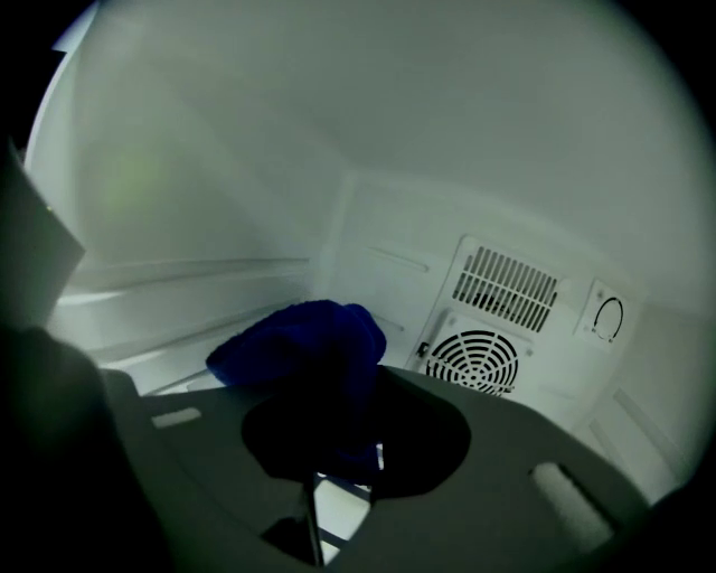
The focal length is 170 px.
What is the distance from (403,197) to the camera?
0.448 ft

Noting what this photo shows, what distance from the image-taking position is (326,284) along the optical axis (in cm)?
17.4

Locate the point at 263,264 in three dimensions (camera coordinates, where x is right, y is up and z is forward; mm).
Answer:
(-72, 13, 116)

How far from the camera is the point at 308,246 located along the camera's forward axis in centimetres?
15.0

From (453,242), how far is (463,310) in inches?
2.23

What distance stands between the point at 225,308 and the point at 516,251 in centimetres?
22.1

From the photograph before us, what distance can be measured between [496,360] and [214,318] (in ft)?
0.705

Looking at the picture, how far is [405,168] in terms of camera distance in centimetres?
11.6

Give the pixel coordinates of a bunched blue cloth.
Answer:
(297, 347)

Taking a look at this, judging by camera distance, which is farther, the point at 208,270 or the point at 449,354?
the point at 449,354

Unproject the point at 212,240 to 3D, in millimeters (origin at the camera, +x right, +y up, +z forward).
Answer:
(-85, 24, 77)

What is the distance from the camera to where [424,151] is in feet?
0.295

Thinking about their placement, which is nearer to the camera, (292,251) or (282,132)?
(282,132)

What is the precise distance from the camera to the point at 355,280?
0.532 ft

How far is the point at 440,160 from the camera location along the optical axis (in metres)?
0.092

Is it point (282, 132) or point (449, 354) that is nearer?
point (282, 132)

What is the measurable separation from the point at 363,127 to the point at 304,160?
0.050m

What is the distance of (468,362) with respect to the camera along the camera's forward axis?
0.391 feet
